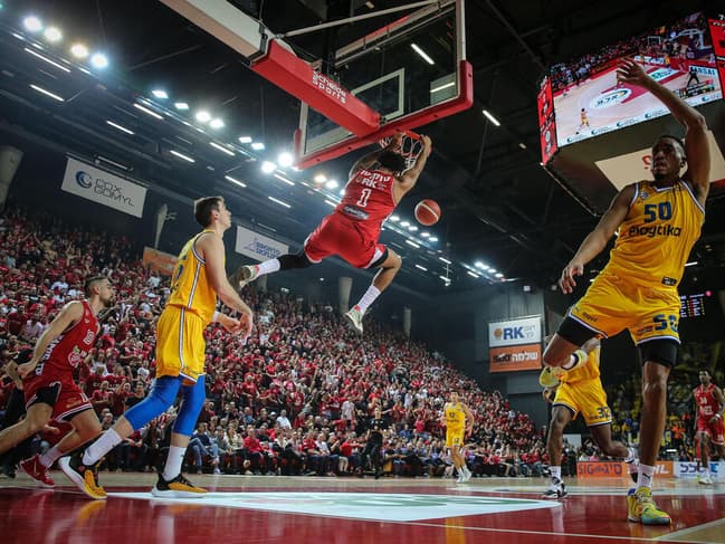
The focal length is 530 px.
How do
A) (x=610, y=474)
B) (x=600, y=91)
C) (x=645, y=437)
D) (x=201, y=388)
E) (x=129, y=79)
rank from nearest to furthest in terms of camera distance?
(x=645, y=437), (x=201, y=388), (x=600, y=91), (x=129, y=79), (x=610, y=474)

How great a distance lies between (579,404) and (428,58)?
4230 millimetres

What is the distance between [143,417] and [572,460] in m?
19.4

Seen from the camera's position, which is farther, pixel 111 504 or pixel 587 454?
pixel 587 454

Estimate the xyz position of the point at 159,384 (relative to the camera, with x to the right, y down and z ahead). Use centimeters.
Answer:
(-131, 72, 336)

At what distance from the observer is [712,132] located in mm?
7359

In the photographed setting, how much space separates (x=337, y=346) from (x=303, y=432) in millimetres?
5992

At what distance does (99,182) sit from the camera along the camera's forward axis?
14367 mm

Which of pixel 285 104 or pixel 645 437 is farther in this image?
pixel 285 104

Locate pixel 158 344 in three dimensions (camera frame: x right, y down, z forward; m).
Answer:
(-1.36, 0.48, 3.50)

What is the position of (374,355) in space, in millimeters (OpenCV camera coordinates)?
(474, 3253, 20393)

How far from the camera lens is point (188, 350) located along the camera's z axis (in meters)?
3.45

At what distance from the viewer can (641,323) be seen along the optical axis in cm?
296

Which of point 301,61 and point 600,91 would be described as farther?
point 600,91

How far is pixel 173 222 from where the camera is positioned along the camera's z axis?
1882 cm

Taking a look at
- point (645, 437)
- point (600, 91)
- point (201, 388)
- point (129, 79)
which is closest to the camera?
point (645, 437)

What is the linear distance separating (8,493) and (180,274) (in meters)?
1.79

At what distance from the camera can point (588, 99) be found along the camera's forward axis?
7.71 metres

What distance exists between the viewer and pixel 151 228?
1810 centimetres

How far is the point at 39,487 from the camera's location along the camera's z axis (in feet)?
13.3

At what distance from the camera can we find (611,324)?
3039 millimetres

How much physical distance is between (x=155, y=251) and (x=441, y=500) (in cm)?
1521

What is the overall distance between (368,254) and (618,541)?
3.06m
